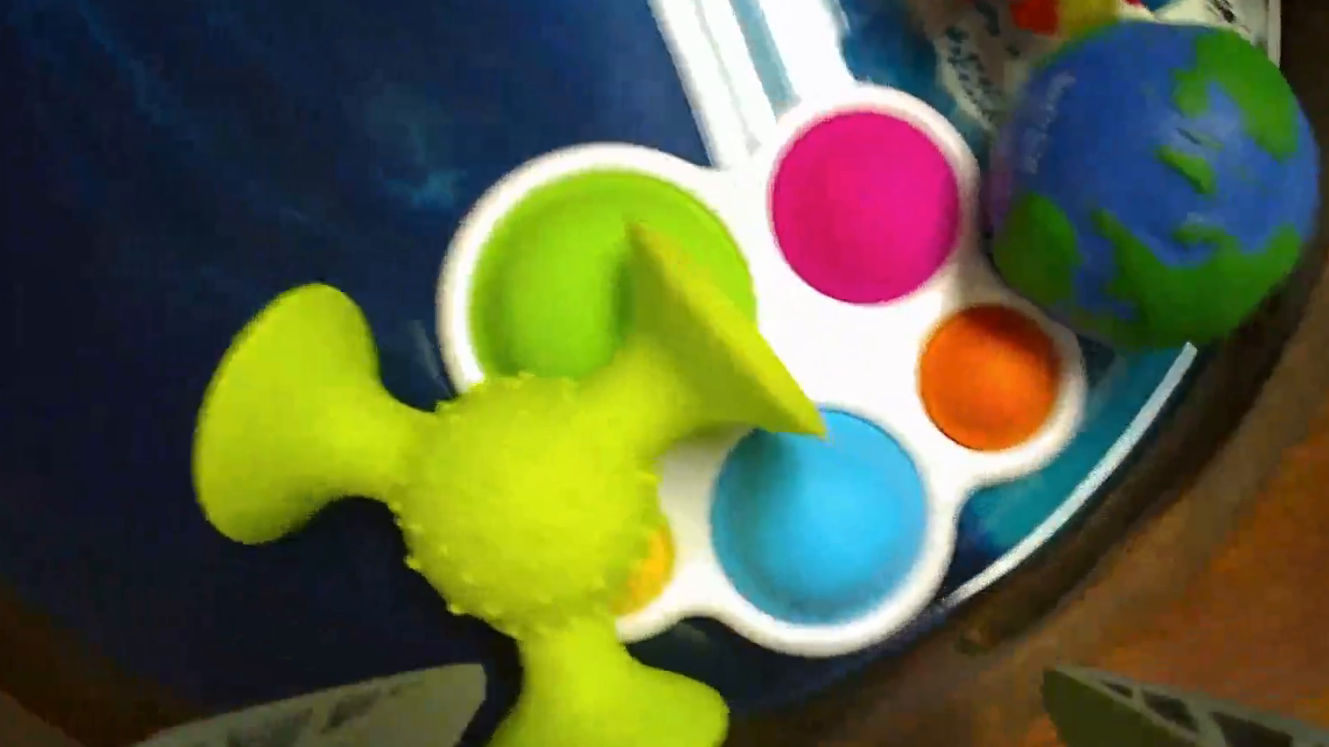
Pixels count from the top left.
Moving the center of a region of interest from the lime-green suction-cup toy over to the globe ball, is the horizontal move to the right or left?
Right.
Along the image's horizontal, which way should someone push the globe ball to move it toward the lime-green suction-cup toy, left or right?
Left.
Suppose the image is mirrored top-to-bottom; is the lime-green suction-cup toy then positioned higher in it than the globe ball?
Yes.
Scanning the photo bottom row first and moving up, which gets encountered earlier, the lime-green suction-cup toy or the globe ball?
The lime-green suction-cup toy.
